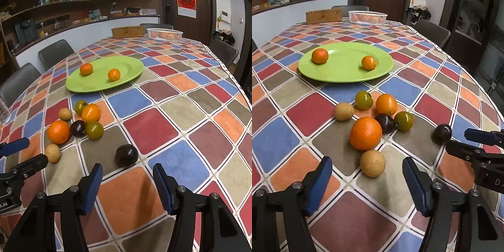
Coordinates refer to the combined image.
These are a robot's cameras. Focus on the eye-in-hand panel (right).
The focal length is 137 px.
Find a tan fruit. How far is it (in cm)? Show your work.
Pixel: (372, 163)
Edges: (359, 164), (385, 164)
Size in pixels = 385 - 359 = 26 px
Physical size ~ 2.7 cm
Depth = focal length * physical size / size in pixels = 137 * 2.7 / 26 = 14.2 cm
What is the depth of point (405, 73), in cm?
29.7
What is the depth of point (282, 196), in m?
0.064
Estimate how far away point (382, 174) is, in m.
0.149
